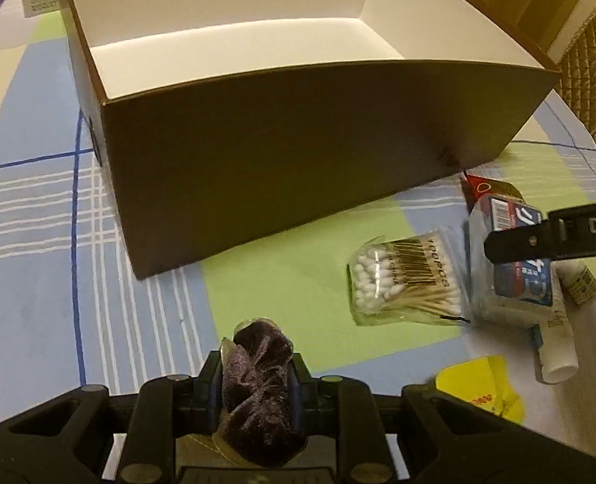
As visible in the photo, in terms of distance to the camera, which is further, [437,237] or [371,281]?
[437,237]

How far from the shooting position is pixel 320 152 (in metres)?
0.185

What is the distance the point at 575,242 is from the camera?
0.459 feet

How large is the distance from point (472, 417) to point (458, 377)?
0.388ft

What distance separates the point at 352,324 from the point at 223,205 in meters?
0.096

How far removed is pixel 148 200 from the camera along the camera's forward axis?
148 millimetres

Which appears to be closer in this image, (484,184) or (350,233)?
(350,233)

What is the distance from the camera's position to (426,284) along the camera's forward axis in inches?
8.45

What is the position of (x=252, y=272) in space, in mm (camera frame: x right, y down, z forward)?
(-25, 17, 218)

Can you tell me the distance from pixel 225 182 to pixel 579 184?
1.425 feet

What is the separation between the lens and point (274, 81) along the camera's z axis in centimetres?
13.0

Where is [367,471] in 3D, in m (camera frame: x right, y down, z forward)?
(0.013, 0.040, 0.060)

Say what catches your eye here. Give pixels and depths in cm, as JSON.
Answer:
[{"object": "box", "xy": [306, 179], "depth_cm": 20.0}, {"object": "blue packet", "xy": [522, 279], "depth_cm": 21.7}, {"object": "scrunchie", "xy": [259, 400], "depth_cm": 12.7}, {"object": "cotton swabs", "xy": [409, 284], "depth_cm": 20.9}, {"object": "yellow sachet", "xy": [482, 389], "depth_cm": 18.4}, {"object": "table", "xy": [17, 268], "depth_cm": 18.1}]

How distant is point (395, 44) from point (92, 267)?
1.276 feet

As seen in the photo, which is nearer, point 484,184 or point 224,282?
point 224,282

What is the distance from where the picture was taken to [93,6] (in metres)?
0.256

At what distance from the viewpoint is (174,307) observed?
19.5 cm

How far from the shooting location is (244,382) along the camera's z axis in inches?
5.21
